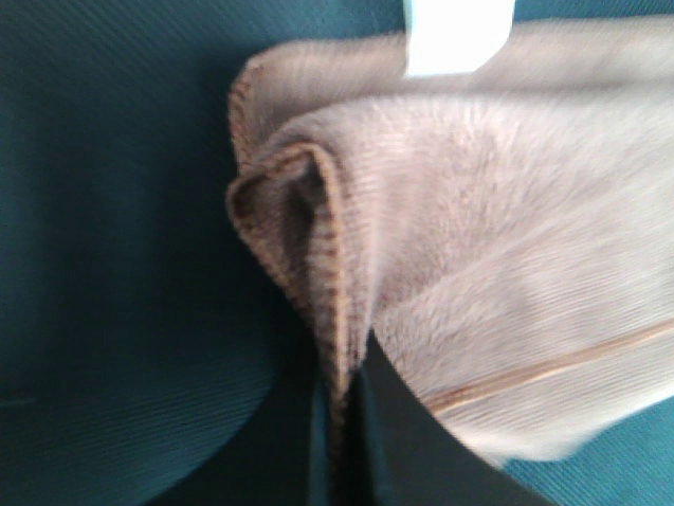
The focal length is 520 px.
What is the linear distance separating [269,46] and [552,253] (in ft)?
0.383

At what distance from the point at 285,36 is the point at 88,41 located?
0.166 feet

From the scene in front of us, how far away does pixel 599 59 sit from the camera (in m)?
0.180

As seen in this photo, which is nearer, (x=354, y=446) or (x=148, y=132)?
(x=354, y=446)

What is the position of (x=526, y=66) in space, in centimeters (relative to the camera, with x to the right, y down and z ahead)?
(6.2, -6.1, 17.1)

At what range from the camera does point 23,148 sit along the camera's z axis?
0.407 feet

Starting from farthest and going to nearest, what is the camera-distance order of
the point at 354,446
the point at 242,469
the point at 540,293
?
1. the point at 540,293
2. the point at 354,446
3. the point at 242,469

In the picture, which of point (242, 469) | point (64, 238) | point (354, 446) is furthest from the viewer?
point (64, 238)

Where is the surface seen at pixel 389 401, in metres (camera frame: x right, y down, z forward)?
(0.009, 0.024, 0.086)

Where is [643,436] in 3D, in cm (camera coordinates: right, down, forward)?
(12.6, 7.5, 22.1)

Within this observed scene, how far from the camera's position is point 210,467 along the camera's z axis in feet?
0.225

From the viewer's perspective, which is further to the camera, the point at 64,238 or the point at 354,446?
the point at 64,238

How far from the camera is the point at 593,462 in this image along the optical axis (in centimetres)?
21.0

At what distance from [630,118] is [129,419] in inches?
7.35

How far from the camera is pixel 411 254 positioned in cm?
15.6

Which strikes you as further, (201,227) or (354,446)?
(201,227)

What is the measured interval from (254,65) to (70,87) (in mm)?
46

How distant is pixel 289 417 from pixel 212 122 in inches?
3.48

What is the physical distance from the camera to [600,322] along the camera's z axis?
0.633ft

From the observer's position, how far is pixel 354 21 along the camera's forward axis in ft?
0.494

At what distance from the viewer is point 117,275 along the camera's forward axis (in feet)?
0.447

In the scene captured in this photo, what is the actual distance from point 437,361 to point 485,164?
0.210ft

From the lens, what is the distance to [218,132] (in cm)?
14.1
